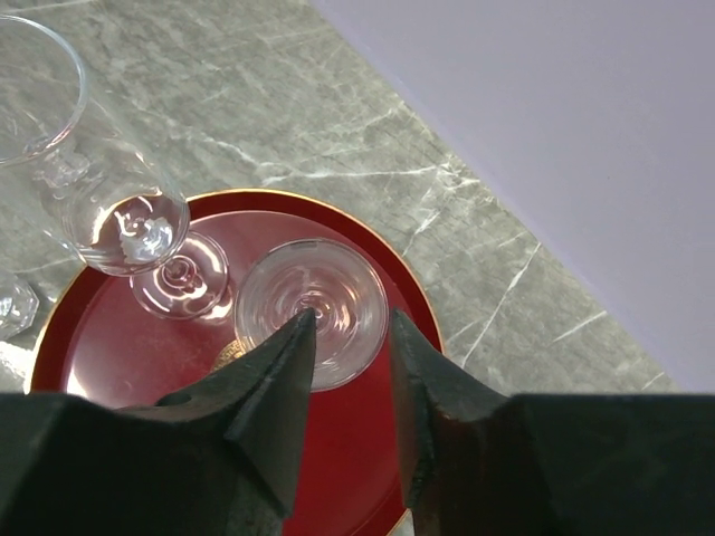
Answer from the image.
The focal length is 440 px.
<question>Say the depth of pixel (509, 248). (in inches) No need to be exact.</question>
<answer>approx. 17in</answer>
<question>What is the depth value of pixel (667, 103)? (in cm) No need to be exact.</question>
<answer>approx. 27cm</answer>
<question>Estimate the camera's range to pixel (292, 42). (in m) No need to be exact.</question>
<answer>approx. 0.42m</answer>
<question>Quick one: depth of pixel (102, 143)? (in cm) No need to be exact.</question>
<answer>approx. 14cm</answer>
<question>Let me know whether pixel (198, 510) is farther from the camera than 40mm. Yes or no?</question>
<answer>yes</answer>
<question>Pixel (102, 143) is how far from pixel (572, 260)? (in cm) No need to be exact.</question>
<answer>approx. 40cm</answer>
